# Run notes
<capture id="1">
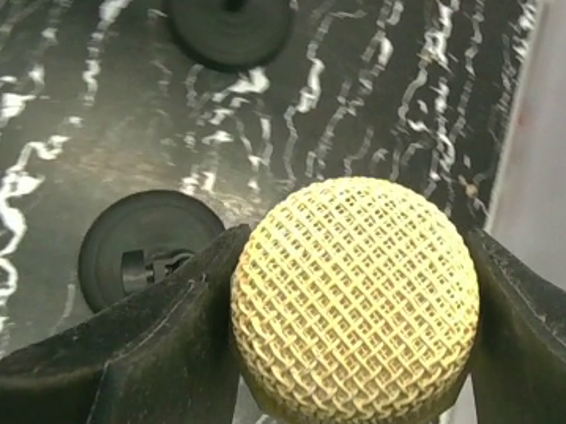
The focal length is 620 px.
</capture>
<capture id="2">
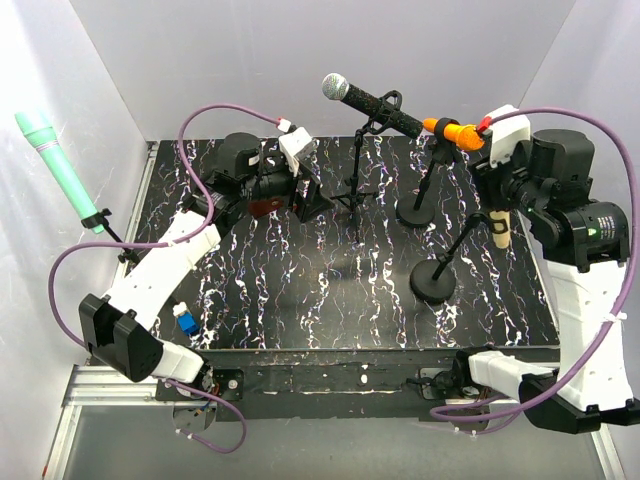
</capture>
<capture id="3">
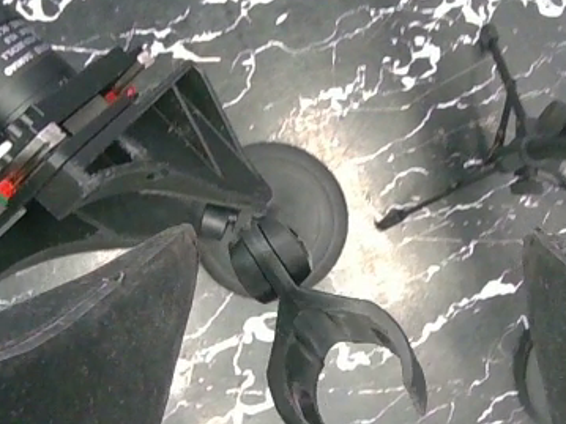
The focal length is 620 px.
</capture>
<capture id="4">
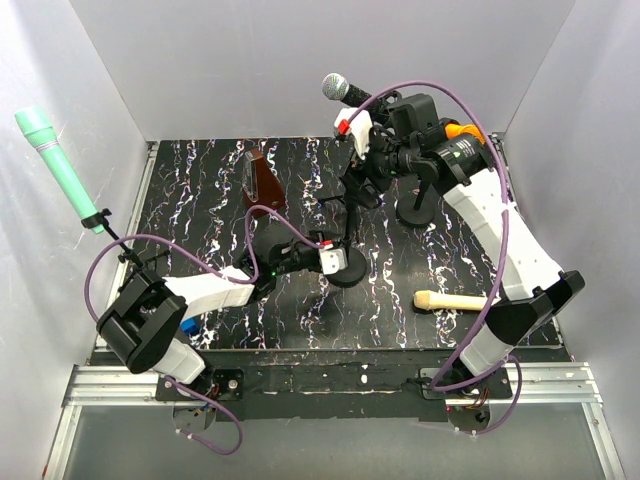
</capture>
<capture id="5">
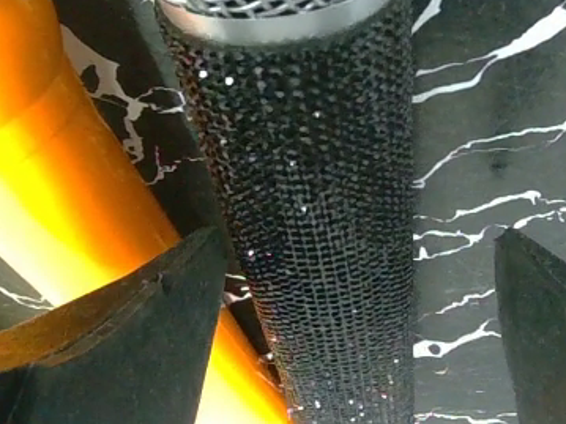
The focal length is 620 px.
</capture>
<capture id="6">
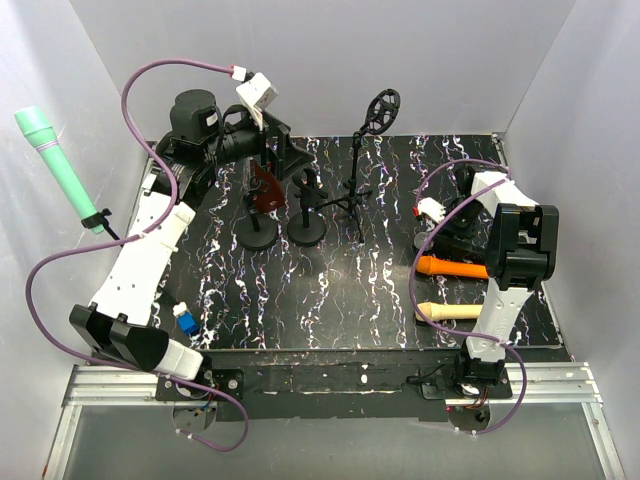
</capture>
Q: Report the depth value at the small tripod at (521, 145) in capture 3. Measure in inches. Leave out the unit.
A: 15.1
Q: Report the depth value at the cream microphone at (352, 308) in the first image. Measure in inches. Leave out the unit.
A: 4.4
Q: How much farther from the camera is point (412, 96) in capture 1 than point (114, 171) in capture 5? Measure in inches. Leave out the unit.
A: 17.2
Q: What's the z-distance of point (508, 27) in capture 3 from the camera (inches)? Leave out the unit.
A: 18.4
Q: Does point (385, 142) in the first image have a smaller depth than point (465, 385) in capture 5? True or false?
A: False.
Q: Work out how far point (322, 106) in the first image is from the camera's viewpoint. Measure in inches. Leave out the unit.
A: 21.9
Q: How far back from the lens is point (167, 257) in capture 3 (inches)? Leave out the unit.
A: 5.2
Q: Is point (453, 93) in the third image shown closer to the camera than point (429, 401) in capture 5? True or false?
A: False.
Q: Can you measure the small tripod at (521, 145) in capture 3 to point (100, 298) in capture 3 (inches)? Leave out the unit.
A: 13.3
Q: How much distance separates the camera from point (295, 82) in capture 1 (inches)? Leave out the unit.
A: 21.7
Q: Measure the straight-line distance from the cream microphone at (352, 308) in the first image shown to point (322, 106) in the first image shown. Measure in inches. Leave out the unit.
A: 18.1
